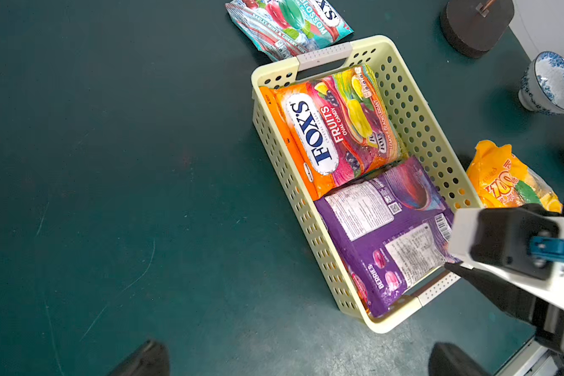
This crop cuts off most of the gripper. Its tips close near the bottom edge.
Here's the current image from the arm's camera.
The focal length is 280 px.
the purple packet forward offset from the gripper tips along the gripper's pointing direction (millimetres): 215
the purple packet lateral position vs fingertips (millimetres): right 102
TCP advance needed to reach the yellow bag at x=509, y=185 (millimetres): 310
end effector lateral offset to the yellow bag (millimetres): right 304
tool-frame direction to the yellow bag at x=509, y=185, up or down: down
